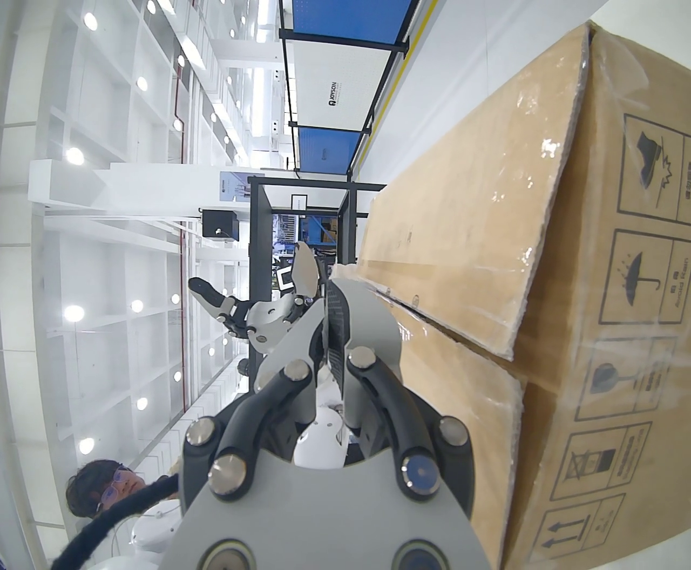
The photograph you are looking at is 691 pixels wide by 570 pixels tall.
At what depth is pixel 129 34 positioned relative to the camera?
313.1 centimetres

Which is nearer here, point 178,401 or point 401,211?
point 401,211

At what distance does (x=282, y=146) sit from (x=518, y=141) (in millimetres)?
5898

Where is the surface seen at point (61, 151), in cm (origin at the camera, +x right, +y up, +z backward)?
(-295.0, 151.0, -258.6)

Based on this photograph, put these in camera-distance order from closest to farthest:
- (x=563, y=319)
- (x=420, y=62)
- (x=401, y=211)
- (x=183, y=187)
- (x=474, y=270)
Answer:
(x=563, y=319) → (x=474, y=270) → (x=401, y=211) → (x=420, y=62) → (x=183, y=187)

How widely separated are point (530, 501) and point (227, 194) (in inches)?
141.43

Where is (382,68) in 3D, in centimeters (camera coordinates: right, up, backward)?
(43.2, 202.6, -225.5)

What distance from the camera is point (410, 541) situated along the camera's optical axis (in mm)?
50

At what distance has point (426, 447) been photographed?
0.06 meters

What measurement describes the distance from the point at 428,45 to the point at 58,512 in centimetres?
567.0

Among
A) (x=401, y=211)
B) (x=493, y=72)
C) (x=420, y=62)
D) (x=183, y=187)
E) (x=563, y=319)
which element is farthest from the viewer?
(x=183, y=187)

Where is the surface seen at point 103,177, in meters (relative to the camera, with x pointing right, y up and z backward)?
(-2.724, 1.330, -2.931)

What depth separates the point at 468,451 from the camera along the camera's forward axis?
0.07 m

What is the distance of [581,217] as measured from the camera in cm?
8.2

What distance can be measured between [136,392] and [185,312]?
4.592 feet

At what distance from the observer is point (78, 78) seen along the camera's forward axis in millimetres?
2670

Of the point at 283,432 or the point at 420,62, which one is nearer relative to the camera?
the point at 283,432

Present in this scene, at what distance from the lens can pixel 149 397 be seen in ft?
13.35

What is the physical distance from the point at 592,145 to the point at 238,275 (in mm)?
5593

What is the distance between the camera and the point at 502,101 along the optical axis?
0.378ft

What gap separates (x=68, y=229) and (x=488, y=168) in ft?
13.61

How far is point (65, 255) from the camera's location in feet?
9.19

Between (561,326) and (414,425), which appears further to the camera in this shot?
(561,326)
